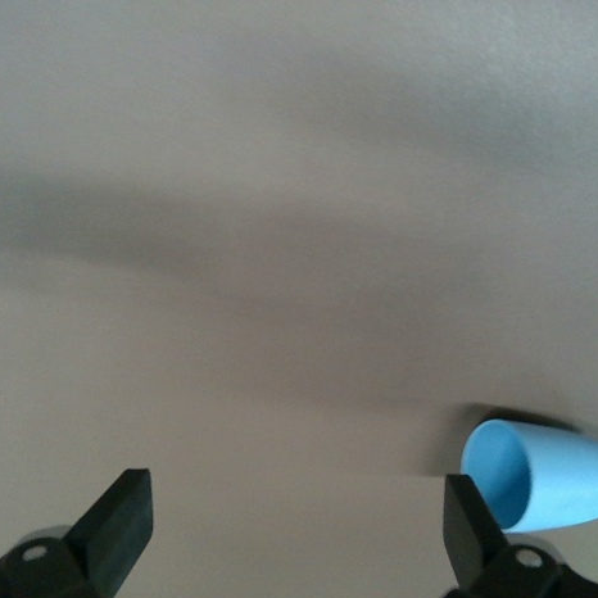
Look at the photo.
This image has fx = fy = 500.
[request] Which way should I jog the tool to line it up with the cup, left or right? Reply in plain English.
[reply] With the gripper as reference, the cup sits to the right.
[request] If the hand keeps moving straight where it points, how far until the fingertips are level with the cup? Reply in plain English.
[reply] The axial distance from the jaws to the cup is 0.16 metres.
